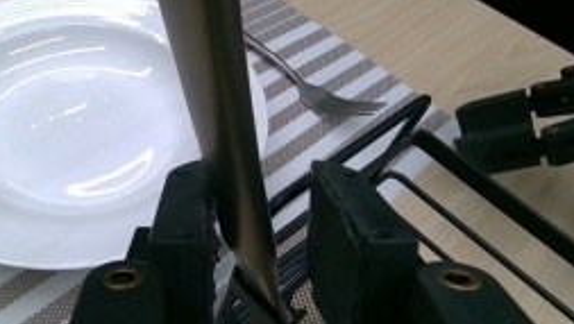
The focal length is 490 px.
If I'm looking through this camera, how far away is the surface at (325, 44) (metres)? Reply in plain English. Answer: The surface at (325, 44) has a depth from the camera of 0.402 metres.
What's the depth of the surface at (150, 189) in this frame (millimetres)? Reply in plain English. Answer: In camera coordinates, the surface at (150, 189) has a depth of 260 millimetres.
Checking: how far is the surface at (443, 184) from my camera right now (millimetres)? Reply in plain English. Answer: Seen from the camera, the surface at (443, 184) lies at a depth of 335 millimetres.
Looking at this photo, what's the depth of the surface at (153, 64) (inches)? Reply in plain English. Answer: The camera is separated from the surface at (153, 64) by 12.4 inches.
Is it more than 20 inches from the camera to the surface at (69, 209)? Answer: No
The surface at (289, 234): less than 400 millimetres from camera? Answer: Yes
